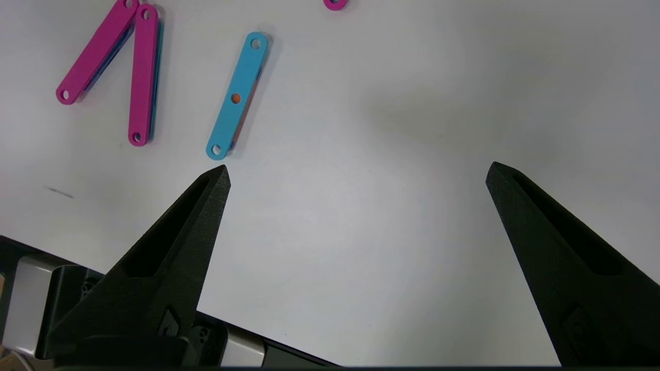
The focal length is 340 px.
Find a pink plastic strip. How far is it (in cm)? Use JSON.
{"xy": [115, 23], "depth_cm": 30.8}
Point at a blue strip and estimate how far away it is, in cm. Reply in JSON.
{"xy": [253, 55], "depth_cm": 29.2}
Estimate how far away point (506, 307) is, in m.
0.30
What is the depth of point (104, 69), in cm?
32.9
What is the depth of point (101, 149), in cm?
34.4
